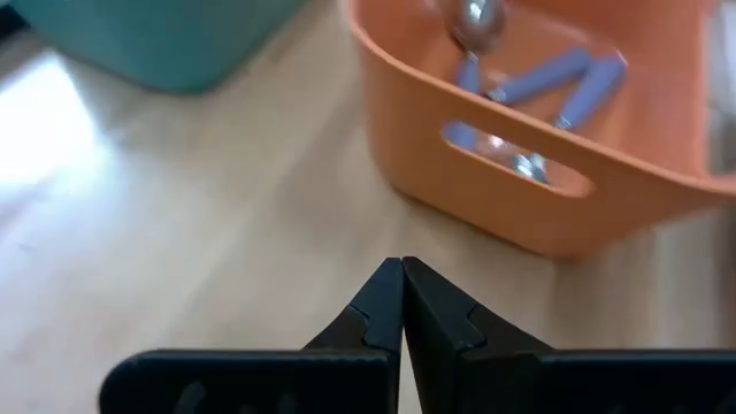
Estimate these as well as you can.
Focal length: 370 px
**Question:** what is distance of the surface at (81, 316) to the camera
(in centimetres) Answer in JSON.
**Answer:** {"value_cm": 14.2}

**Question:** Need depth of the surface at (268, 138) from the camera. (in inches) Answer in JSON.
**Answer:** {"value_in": 7.6}

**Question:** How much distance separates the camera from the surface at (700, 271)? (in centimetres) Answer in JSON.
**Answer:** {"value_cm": 17.4}

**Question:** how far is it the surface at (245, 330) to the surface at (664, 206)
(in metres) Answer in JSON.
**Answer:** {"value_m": 0.148}

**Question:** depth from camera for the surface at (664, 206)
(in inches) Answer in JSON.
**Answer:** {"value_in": 4.3}

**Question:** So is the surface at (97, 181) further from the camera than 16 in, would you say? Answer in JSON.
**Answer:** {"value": false}

